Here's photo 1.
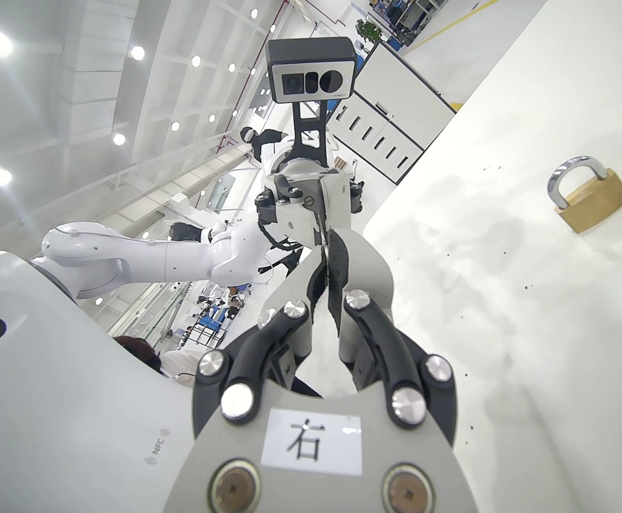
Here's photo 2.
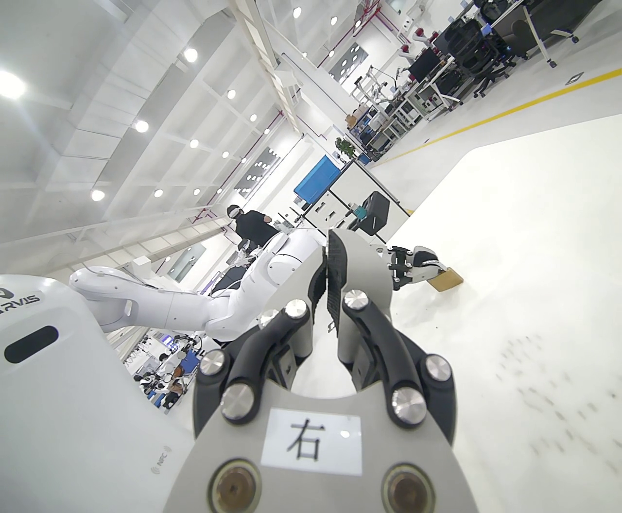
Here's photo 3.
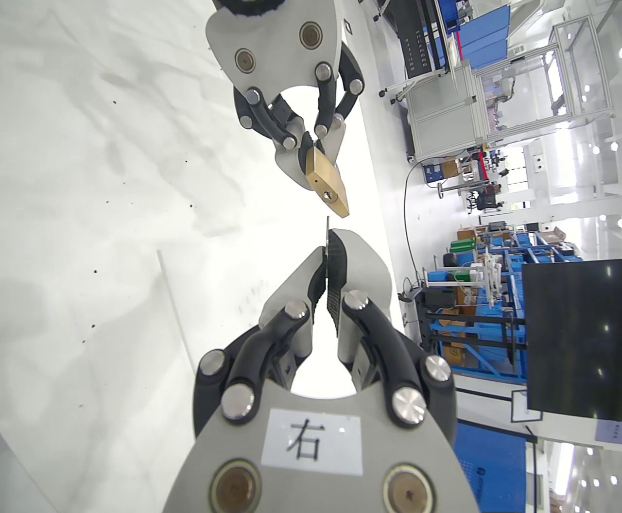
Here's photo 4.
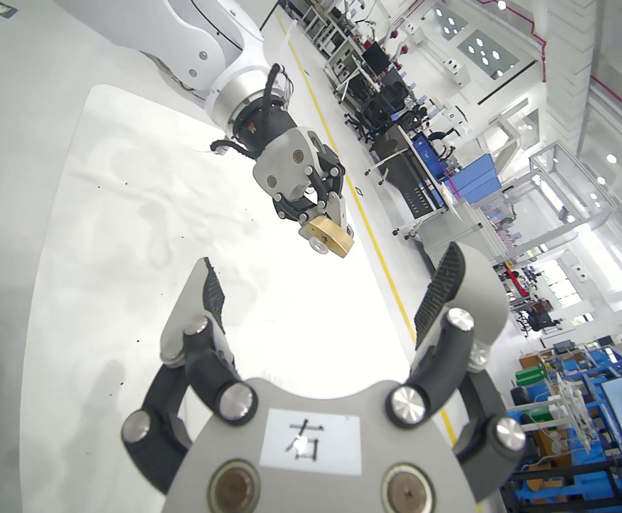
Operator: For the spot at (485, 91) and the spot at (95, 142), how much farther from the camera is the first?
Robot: approximately 4.99 m
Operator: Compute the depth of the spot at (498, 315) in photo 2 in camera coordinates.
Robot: approximately 0.27 m
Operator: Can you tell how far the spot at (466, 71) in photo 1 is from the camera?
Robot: approximately 2.15 m
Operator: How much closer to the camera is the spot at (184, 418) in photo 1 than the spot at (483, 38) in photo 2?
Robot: 2.84 m
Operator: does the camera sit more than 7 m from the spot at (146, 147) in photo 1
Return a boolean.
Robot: false
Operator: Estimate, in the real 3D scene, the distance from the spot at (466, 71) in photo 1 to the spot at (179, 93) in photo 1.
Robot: approximately 4.60 m
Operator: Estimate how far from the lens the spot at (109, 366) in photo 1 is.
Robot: approximately 0.29 m
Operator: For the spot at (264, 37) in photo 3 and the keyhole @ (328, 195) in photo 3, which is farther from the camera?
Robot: the keyhole @ (328, 195) in photo 3
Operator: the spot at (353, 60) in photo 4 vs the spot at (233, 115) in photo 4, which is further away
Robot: the spot at (353, 60) in photo 4
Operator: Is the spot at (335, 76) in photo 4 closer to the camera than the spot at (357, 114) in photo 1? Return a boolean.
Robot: false
